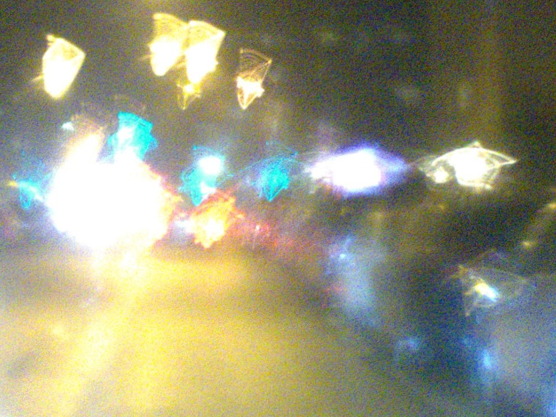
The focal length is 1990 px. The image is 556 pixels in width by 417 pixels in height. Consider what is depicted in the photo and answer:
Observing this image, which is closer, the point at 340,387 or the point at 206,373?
the point at 340,387

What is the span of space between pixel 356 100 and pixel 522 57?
547 centimetres

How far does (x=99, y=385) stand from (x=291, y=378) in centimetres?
184

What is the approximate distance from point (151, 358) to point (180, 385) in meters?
3.18

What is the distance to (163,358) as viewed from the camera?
799 inches

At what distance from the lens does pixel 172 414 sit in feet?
47.4

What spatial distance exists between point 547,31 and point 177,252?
1696cm

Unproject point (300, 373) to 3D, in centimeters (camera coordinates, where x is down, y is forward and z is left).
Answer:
(154, 1855, -21)

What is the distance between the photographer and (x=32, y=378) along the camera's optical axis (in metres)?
17.6

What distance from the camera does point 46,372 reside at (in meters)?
18.5

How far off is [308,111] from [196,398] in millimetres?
49321

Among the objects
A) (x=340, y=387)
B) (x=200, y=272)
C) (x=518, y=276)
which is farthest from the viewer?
(x=200, y=272)

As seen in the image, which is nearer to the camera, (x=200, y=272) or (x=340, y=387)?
(x=340, y=387)

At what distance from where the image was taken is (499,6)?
72017 millimetres

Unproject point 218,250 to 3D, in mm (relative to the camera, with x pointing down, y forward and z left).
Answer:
(1133, 54283, 1634)

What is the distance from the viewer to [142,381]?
17.2 m

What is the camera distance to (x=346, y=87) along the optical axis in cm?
6500

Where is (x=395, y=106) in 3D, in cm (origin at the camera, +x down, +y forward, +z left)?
(-330, 6492, -383)

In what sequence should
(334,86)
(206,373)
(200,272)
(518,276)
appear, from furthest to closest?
(334,86)
(200,272)
(206,373)
(518,276)

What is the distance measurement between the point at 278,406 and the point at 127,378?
2.43 m

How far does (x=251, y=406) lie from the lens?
1523 cm

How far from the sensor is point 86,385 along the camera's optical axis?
16.8 m
